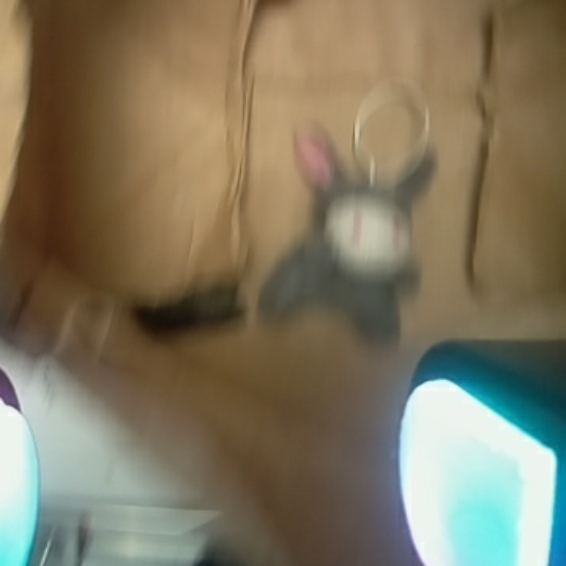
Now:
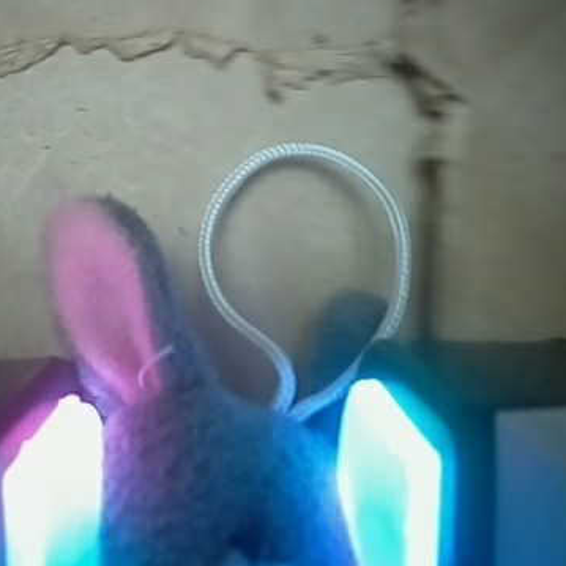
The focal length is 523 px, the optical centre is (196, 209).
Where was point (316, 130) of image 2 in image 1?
[443, 123]
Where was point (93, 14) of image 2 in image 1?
[355, 74]
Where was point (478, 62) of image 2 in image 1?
[513, 97]
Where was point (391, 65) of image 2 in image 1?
[477, 97]
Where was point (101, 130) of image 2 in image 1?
[358, 121]
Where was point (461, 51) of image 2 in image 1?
[506, 93]
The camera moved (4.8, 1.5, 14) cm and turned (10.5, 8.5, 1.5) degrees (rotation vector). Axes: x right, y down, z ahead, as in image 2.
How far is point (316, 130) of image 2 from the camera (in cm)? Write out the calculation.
Same point in image 1: (443, 123)
Lens distortion: small
Corrected for the turn = (443, 123) rotated by (-10.5, -8.5, -1.5) degrees = (350, 217)
Parallax in y = 217 − 130 = 87 px
Pixels from centre = 217 − 209 = 8 px
Depth = (focal length × move down − pixels from centre × move ahead) ÷ parallax = (523 × 1.5 − 8 × 14) ÷ 87 = (784.5 − 112) ÷ 87 = 672.5 ÷ 87 = 7.7 cm
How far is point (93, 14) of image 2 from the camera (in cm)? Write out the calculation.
Same point in image 1: (355, 74)
Lens distortion: small
Corrected for the turn = (355, 74) rotated by (-10.5, -8.5, -1.5) degrees = (268, 173)
Parallax in x = 268 − 93 = 175 px
Pixels from centre = 268 − 196 = 72 px
Depth = (focal length × move right − pixels from centre × move ahead) ÷ parallax = (523 × 4.8 − 72 × 14) ÷ 175 = (2510.4 − 1008) ÷ 175 = 1502.4 ÷ 175 = 8.6 cm
